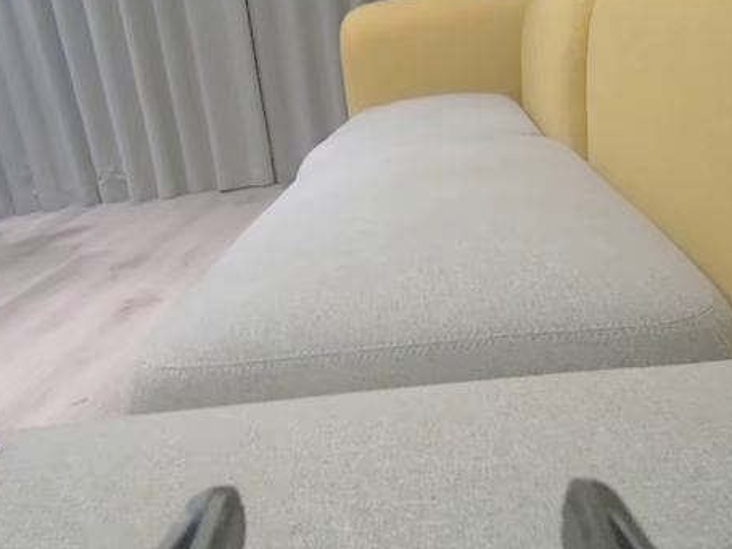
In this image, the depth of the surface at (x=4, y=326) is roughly 2.20 metres.
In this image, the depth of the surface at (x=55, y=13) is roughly 3.93 metres.
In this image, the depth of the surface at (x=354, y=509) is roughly 0.33 metres.
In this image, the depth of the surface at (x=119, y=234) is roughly 3.28 metres.
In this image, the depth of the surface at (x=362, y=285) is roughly 0.76 metres.
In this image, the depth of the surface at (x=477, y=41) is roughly 2.90 metres.
